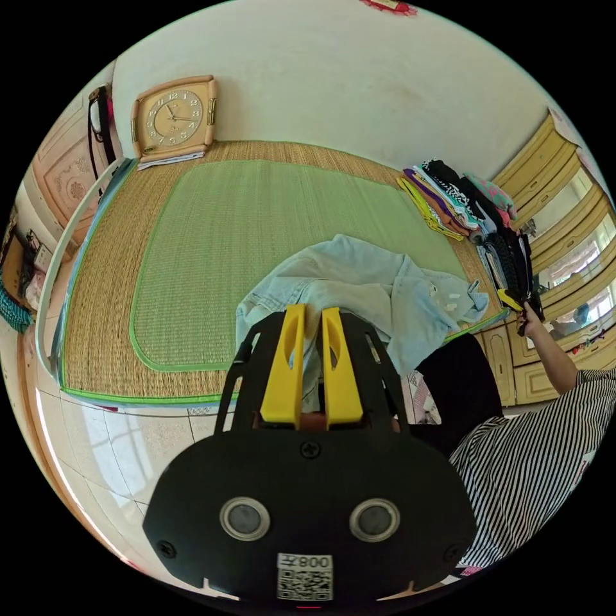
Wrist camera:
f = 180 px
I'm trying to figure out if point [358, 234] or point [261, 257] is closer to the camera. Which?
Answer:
Point [261, 257]
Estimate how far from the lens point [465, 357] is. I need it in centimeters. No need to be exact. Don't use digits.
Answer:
Fifty centimetres
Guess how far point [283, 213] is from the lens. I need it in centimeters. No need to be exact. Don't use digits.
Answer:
Fifty centimetres
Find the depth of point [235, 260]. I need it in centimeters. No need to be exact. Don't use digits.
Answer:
Forty-one centimetres
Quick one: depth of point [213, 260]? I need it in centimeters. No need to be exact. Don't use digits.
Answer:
Forty centimetres
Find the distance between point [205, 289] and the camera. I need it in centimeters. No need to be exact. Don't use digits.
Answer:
Thirty-seven centimetres
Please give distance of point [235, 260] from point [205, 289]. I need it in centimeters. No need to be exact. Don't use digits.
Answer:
Ten centimetres
